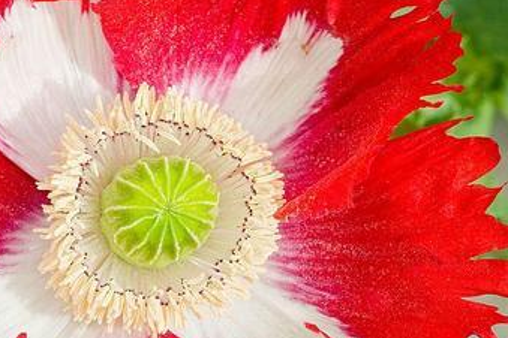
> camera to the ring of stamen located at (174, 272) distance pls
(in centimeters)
I'd say 26.3 cm.
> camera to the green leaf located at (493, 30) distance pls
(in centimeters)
I'd say 27.8 cm.
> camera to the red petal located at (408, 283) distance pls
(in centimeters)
I'd say 24.8 cm.
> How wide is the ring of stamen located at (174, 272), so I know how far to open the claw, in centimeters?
About 3.5 cm across.
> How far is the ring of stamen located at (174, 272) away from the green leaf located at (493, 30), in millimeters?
Somewhere around 62 mm.
